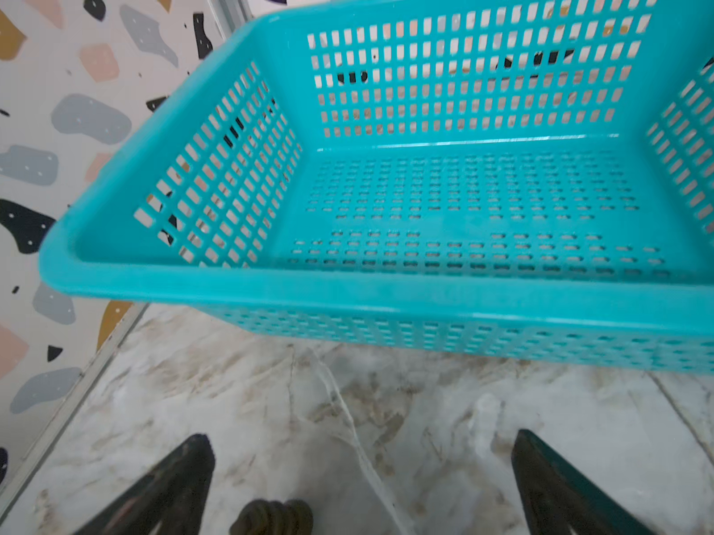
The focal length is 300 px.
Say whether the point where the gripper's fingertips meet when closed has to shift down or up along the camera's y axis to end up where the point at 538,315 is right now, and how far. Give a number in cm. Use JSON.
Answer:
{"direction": "up", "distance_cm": 4.2}

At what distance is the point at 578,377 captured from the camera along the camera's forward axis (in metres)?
0.158

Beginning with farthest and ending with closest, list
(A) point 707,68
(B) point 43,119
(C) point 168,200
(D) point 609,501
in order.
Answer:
(B) point 43,119 → (A) point 707,68 → (C) point 168,200 → (D) point 609,501

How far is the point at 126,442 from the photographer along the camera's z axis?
0.179 meters

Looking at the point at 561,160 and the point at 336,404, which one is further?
the point at 561,160

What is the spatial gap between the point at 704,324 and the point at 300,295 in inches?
3.97

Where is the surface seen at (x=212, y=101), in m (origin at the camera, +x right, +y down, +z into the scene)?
(-0.095, -0.102, 0.203)

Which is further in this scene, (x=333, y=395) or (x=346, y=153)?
(x=346, y=153)

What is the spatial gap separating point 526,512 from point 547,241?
0.170 m

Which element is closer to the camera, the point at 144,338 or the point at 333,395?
the point at 333,395

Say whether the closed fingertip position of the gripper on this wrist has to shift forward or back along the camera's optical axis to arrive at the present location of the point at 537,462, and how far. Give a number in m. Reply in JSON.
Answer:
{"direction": "back", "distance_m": 0.017}

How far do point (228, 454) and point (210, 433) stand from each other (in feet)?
0.057

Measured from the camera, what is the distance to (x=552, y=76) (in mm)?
234

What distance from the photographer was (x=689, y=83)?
20.0 centimetres

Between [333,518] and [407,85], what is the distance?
0.286 meters

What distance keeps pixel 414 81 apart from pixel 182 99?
0.174 meters

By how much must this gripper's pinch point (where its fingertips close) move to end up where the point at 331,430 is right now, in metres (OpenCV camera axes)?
(-0.016, 0.031, 0.070)

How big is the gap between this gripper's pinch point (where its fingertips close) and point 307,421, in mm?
86

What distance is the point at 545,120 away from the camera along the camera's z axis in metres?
0.254

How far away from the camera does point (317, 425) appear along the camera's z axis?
16.7 cm

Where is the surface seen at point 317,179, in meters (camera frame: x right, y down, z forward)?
(-0.038, -0.077, 0.289)

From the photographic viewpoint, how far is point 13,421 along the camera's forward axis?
0.756 ft

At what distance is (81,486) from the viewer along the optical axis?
0.169m

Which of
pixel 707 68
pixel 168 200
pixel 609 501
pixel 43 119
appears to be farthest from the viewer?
pixel 43 119

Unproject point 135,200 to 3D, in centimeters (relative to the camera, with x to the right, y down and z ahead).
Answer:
(-11.0, -3.1, 15.3)

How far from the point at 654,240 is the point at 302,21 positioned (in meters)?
0.293

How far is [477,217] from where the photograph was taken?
0.751ft
